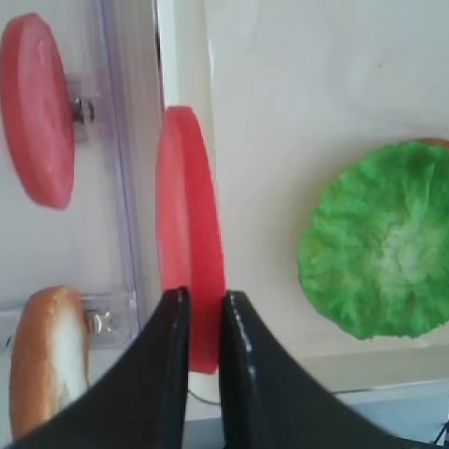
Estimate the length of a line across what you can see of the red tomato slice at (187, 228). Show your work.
Physical span ~ 7.0 cm
Edges: (177, 106), (200, 371)
Span in pixels = sqrt((200 - 177)**2 + (371 - 106)**2) = 266 px
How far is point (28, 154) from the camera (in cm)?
15.9
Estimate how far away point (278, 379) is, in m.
0.08
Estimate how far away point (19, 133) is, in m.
0.15
